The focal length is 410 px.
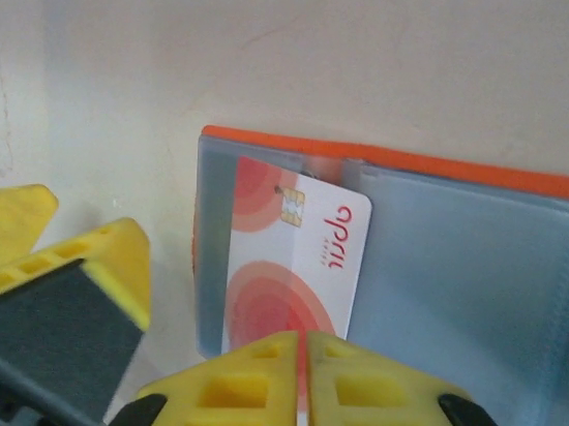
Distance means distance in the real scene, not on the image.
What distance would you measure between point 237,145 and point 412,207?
7.4 cm

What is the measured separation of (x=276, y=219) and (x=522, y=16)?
0.094 meters

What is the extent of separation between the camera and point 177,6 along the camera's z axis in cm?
16.7

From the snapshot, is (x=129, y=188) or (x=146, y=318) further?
(x=129, y=188)

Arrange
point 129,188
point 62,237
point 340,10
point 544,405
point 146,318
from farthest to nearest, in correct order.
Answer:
point 62,237, point 129,188, point 146,318, point 340,10, point 544,405

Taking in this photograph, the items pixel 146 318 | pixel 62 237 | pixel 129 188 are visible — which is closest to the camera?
pixel 146 318

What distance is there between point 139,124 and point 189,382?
0.517ft

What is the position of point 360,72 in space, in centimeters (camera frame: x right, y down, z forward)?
(2.3, -4.2, 11.9)

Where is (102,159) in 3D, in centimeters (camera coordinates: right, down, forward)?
(-10.0, -3.0, 22.7)

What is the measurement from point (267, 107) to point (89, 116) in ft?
0.443

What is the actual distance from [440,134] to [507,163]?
18 millimetres

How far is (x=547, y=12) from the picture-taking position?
0.287ft

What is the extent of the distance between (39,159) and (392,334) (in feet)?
0.887

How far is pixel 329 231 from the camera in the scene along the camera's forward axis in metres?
0.133

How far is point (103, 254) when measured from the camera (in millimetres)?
130

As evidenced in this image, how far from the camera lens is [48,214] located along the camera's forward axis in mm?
216

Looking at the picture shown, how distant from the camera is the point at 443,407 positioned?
0.061 metres

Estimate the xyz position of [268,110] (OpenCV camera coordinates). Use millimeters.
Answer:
(-6, -37, 144)

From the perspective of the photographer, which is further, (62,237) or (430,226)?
(62,237)

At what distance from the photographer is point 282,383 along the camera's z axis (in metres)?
0.068

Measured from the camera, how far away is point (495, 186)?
0.325ft

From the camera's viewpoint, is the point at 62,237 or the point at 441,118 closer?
the point at 441,118

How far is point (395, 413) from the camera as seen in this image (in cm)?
6.0
